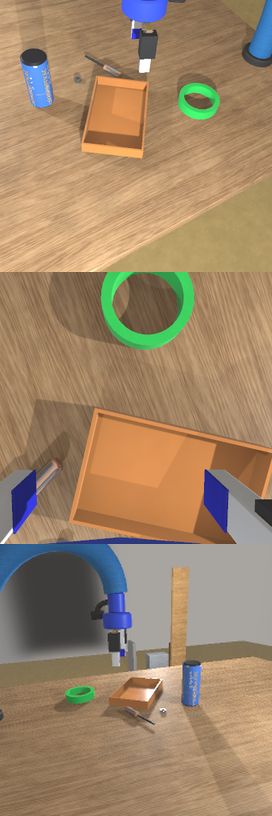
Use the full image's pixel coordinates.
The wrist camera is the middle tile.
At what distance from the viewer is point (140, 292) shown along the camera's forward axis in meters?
0.255

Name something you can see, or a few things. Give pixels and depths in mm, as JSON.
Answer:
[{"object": "tray", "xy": [159, 477], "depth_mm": 267}, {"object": "screwdriver", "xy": [47, 473], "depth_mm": 241}]

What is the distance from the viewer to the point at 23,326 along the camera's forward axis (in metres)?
0.246

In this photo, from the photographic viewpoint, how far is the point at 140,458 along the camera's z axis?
0.865 feet

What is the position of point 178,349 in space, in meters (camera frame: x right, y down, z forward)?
(0.049, -0.069, 0.262)

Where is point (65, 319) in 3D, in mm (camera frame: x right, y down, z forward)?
(-81, -102, 249)

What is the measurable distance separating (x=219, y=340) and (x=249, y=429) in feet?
0.369

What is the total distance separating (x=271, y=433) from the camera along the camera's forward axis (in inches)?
10.97

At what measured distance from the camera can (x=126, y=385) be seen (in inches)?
10.23

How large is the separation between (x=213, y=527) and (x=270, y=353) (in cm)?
22.1

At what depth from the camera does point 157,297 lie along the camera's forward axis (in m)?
0.257

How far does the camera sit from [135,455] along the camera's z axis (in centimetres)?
26.3

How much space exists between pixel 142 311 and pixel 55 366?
0.395 feet

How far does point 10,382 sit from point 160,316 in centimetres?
19.1

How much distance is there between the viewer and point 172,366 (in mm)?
263
